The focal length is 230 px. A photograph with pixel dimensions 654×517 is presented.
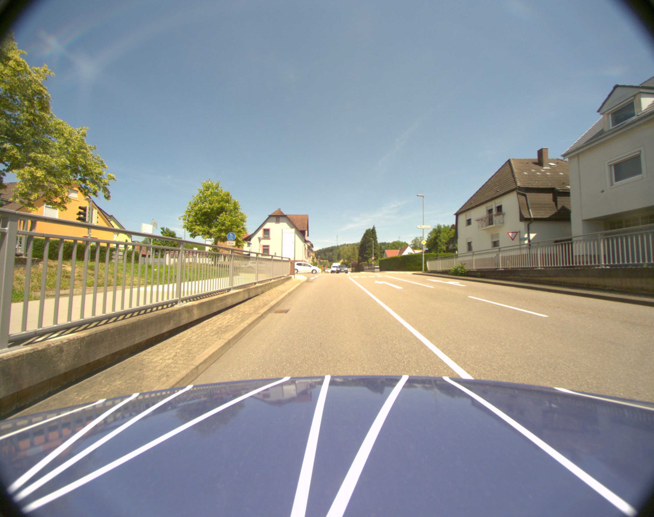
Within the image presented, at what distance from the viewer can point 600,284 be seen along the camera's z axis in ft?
27.2

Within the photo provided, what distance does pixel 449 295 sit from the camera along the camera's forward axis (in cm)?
951

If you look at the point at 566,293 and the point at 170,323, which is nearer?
the point at 170,323

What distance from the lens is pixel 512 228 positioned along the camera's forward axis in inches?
761

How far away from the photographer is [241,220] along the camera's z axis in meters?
21.8

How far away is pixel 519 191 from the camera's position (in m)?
18.7

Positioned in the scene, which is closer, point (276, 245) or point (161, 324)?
point (161, 324)

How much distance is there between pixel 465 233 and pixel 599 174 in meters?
12.3

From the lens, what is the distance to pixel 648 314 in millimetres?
5924

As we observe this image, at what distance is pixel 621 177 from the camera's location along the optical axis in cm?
1262

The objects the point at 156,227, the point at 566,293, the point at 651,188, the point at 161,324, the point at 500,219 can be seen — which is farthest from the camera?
the point at 500,219

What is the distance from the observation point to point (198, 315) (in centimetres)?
493

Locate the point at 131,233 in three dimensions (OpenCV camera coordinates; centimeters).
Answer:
(-4309, -594, 5017)

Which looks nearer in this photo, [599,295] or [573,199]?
[599,295]

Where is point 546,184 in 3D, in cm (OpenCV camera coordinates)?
(1804, -634, 1896)

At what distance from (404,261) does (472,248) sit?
1381cm

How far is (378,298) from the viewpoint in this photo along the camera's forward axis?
31.4 ft

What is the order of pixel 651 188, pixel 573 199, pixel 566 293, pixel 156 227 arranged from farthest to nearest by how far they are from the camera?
1. pixel 156 227
2. pixel 573 199
3. pixel 651 188
4. pixel 566 293

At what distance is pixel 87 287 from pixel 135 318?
3.10 feet

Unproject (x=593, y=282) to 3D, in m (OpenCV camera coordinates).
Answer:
(9.83, 0.77, 8.50)

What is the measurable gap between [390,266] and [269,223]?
22929mm

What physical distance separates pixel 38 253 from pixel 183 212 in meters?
19.9

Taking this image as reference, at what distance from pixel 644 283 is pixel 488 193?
1843 centimetres
